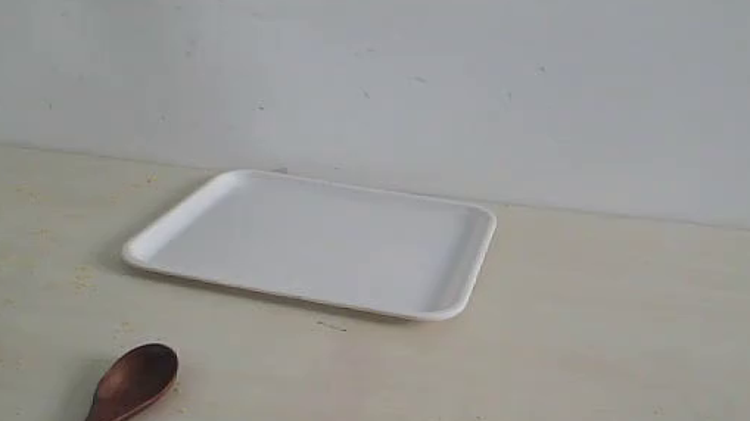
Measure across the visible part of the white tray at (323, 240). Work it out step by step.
Physical size ≈ 26.0 cm
Edges: (164, 213), (481, 268)
Apparent size = √((481 − 164)² + (268 − 213)²) = 322 px
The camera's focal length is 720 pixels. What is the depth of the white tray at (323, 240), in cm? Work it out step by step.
Distance from the camera = focal length × physical size / apparent size = 720 × 26.0 / 322 = 58.1 cm
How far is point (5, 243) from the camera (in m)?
0.562
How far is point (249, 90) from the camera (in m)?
0.648
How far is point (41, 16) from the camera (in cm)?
64.0
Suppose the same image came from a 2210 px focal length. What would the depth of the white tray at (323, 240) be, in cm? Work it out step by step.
Distance from the camera = focal length × physical size / apparent size = 2210 × 26.0 / 322 = 178.4 cm
